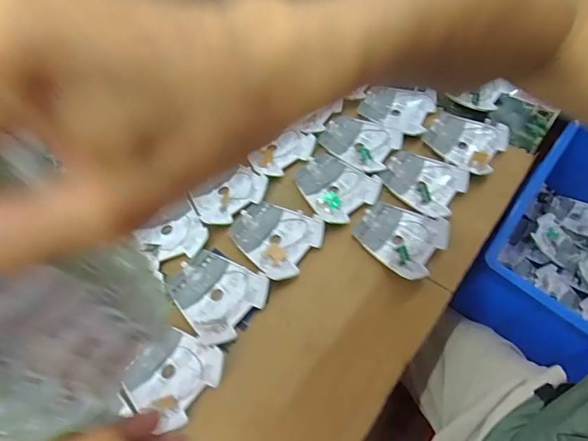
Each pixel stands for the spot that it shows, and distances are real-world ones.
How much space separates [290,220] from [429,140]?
247mm

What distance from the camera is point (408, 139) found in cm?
61.5

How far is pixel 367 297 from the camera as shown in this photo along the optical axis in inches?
20.49

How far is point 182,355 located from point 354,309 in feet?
0.69

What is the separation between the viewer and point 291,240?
552 mm

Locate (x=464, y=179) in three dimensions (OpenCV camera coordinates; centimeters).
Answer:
(24.3, -5.8, 57.8)

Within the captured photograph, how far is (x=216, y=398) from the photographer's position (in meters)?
0.46

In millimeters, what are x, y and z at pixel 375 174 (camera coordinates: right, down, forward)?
(114, -64, 574)

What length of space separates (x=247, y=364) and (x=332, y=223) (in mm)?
201

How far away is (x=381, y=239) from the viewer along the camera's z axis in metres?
0.55

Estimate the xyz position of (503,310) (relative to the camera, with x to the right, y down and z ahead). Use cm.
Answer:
(33.0, 14.2, 63.5)

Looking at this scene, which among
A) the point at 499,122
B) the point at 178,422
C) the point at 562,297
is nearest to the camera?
the point at 178,422

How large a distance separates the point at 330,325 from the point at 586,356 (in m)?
0.39

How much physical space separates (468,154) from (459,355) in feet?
1.05

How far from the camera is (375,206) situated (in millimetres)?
560

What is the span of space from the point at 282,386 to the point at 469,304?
0.36 m

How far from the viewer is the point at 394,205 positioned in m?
0.57

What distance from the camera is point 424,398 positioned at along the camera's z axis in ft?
2.10

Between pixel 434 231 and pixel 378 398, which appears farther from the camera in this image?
pixel 434 231

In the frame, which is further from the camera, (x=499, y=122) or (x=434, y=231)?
(x=499, y=122)

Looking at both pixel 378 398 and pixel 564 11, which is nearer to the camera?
pixel 564 11

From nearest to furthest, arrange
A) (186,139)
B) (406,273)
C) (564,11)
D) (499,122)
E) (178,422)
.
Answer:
(186,139) < (564,11) < (178,422) < (406,273) < (499,122)

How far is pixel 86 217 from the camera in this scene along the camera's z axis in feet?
0.40
